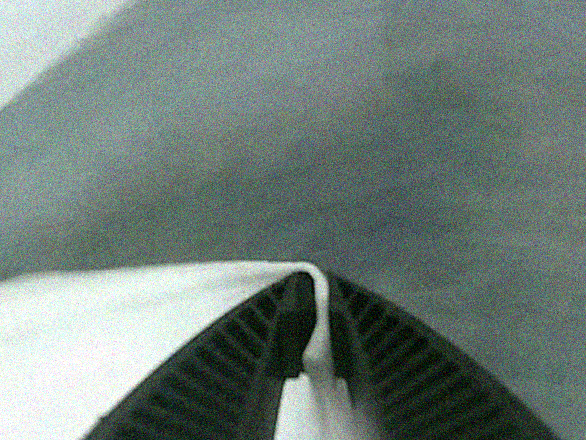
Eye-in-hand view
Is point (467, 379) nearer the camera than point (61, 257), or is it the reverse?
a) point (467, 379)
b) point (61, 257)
a
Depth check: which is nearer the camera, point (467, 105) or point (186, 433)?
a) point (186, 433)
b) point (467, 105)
a
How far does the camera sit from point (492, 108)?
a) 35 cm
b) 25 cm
a
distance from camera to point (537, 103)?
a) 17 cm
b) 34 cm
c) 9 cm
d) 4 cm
b
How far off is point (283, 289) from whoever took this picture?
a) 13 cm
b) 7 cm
a
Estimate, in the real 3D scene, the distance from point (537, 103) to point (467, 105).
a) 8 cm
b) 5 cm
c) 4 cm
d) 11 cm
c
